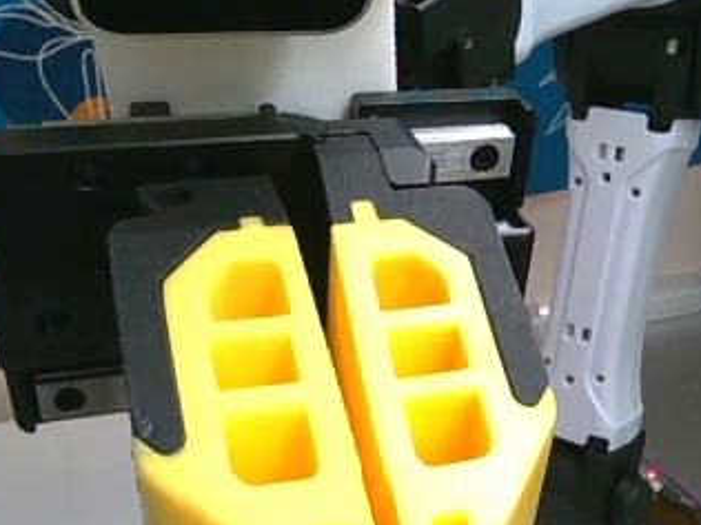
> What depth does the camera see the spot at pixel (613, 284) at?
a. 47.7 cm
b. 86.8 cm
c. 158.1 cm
a.
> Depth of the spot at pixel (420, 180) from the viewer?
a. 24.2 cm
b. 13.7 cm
b.
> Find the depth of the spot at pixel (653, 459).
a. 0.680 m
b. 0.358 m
a.
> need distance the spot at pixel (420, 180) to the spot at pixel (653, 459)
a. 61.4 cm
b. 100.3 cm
a.
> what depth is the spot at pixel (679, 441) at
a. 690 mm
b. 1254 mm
a.
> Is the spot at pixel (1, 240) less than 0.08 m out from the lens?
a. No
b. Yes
a.
